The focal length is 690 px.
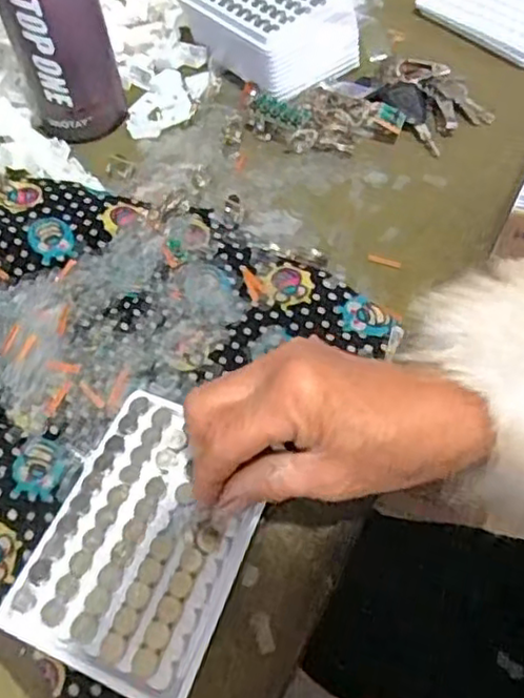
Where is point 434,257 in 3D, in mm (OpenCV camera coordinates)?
(115, -62, 457)

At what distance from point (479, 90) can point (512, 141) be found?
0.076 meters

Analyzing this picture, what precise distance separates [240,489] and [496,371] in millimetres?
123

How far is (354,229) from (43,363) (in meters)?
0.223

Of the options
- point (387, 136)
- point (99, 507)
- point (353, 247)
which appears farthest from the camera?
point (387, 136)

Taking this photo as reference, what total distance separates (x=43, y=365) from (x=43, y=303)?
0.048m

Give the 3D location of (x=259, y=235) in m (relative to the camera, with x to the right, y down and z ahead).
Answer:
(-0.002, -0.079, 0.469)

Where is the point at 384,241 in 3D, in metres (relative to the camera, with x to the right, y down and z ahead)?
(0.084, -0.074, 0.465)

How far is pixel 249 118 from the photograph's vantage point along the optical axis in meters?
0.525

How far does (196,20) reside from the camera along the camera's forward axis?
549mm

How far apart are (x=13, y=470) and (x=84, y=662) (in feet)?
0.350

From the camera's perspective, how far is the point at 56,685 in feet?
1.079

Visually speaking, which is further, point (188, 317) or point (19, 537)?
point (188, 317)

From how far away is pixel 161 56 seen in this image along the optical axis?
58.4cm

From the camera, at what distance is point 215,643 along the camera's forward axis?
34.0 centimetres

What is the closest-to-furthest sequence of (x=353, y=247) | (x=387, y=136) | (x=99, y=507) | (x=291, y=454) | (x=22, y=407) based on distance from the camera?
(x=291, y=454), (x=99, y=507), (x=22, y=407), (x=353, y=247), (x=387, y=136)

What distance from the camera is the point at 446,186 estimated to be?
0.486 meters

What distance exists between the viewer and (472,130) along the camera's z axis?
509 mm

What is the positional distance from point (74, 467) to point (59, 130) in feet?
0.942

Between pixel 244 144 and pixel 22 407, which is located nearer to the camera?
pixel 22 407

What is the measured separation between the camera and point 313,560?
0.353m

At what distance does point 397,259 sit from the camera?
454 mm

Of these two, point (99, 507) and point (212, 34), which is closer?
point (99, 507)
